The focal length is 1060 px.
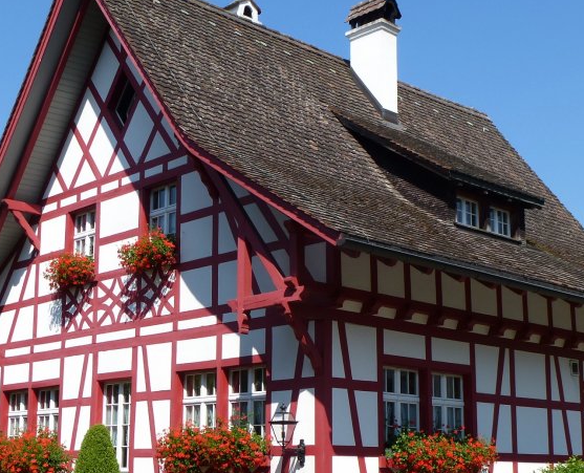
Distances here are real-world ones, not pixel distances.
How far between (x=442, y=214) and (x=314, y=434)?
5.14 m

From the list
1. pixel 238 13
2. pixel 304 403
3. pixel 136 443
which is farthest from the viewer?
pixel 238 13

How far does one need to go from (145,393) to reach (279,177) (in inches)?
175

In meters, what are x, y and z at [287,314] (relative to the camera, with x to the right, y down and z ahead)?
(-0.05, 1.02, 13.87)

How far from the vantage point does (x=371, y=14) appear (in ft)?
71.3

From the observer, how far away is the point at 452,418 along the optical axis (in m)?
16.0

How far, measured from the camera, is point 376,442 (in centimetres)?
1460

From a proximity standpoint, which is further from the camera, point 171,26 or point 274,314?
point 171,26

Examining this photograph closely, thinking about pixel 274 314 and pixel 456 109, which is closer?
pixel 274 314

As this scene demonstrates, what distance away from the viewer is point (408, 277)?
1529cm

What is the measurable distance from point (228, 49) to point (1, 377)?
7777mm

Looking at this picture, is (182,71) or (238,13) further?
(238,13)

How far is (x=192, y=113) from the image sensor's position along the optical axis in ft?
52.2

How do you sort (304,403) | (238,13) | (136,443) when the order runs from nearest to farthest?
(304,403), (136,443), (238,13)

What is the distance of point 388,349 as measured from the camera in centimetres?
1502

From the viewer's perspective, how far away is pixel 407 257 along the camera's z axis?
1360 cm

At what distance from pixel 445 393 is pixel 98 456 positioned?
5474mm

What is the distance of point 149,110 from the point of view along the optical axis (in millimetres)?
17852

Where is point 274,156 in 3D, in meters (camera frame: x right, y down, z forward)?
(-0.27, -1.20, 15.95)

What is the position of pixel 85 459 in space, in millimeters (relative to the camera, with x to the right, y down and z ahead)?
(-2640, 2856, 13481)

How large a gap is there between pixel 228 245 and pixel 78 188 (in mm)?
4786

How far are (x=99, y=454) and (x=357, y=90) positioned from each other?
10382mm

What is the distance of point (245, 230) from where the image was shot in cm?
1463
